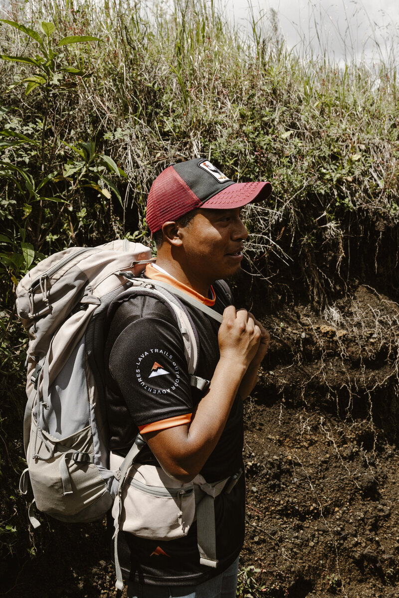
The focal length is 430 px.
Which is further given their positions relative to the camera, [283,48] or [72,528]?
[283,48]

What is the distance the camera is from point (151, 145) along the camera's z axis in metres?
3.44

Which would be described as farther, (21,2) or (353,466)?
(21,2)

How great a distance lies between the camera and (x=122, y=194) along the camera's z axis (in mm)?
3328

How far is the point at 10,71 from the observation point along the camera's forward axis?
3607 mm

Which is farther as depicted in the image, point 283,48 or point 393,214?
point 283,48

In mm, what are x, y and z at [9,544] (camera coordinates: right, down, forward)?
(-1245, 1608, 2787)

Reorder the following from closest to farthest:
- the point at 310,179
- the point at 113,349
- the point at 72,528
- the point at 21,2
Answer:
the point at 113,349 < the point at 72,528 < the point at 310,179 < the point at 21,2

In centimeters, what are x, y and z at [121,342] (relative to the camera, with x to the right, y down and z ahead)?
(-25, 14, 139)

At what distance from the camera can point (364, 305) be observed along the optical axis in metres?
3.64

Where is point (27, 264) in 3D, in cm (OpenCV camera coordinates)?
(-98, -19, 242)

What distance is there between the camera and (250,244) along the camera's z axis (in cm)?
336

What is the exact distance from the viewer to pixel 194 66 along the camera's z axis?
3891 mm

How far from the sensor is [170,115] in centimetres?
362

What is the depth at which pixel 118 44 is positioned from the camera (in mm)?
3770

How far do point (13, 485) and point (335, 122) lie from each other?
13.0 ft

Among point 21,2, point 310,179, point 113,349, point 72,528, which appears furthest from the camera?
point 21,2

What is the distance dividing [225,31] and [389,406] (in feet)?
13.5

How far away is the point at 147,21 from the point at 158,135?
1.63 m

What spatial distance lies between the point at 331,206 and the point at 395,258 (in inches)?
30.4

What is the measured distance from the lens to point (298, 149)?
359 centimetres

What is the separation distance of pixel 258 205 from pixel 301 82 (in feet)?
5.93

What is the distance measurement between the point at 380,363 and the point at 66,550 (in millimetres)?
2792
